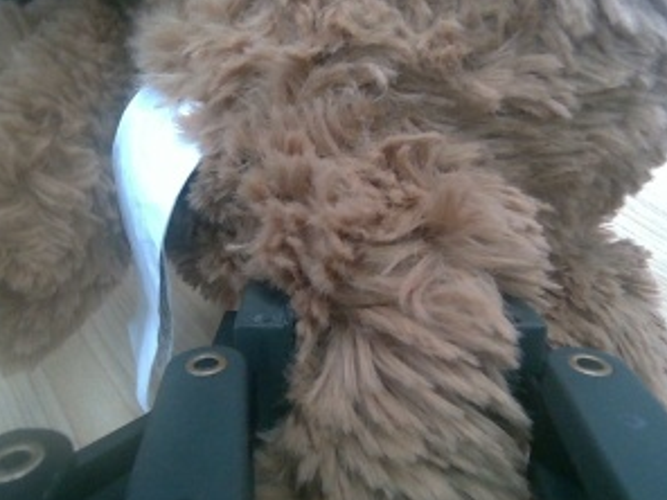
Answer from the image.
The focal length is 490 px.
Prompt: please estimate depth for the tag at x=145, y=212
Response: 9.8 centimetres.

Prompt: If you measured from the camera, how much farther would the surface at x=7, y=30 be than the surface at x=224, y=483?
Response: 6.8 centimetres.

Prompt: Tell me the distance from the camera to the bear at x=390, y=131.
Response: 8.4 centimetres.

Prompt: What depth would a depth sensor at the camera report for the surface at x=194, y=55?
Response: 8.8 centimetres.

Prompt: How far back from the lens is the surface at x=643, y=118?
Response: 9.0 centimetres.

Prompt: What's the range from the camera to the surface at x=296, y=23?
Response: 8.4 centimetres.

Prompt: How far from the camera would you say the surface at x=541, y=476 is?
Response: 6.8 centimetres.

